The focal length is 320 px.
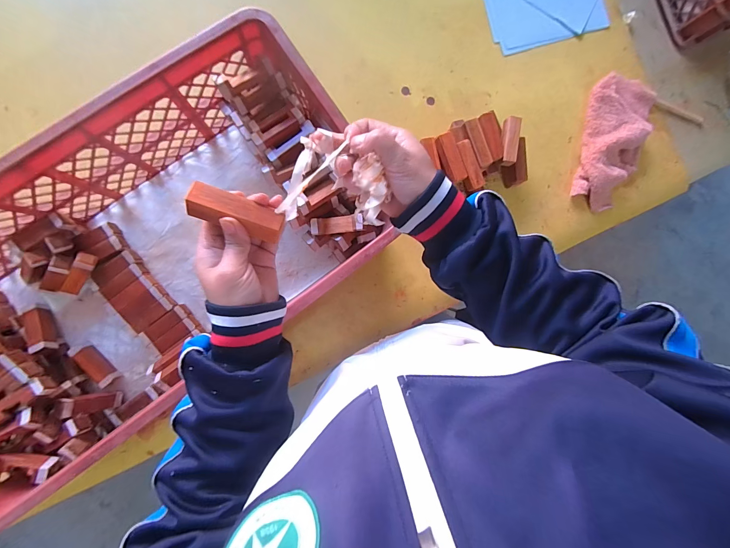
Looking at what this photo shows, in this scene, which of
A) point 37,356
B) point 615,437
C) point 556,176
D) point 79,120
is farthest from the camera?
point 556,176

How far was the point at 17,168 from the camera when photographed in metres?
0.354

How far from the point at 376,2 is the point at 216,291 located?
60.9 cm

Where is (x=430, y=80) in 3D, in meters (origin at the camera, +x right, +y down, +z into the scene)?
(0.120, -0.356, 0.590)

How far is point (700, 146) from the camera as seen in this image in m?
0.652

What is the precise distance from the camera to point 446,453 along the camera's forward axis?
200mm

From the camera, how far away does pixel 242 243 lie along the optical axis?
10.92 inches

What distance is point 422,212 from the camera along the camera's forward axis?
0.283 m

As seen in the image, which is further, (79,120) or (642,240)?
(642,240)

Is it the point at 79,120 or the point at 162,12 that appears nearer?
the point at 79,120

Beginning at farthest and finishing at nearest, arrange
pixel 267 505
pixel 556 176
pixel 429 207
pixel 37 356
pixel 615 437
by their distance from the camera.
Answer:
pixel 556 176 > pixel 37 356 > pixel 429 207 > pixel 267 505 > pixel 615 437

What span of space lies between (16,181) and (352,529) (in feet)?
1.645

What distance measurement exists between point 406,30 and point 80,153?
1.806ft

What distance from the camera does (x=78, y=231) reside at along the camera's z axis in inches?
19.25

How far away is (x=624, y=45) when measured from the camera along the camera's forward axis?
630 mm

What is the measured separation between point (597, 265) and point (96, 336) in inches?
67.65

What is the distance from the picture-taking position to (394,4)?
0.579 meters

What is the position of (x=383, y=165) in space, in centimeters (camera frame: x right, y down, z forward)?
(1.5, -9.2, 27.1)

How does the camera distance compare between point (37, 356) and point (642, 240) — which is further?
point (642, 240)

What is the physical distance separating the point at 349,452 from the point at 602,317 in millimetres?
239

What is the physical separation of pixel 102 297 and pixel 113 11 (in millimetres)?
458

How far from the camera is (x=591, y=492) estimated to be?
15.2 cm

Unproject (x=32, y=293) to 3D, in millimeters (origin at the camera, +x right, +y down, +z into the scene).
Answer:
(-521, 31, 501)
